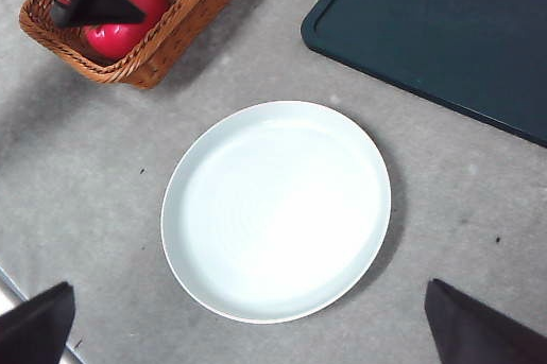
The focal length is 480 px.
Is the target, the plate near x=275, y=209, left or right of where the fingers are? Right.
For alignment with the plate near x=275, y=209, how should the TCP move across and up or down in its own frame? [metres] Right 0.021 m, down 0.088 m.
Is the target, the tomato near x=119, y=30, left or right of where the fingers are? Left.
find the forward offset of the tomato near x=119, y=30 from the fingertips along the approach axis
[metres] 0.369 m.
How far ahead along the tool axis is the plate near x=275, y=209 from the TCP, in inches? 9.7 in.
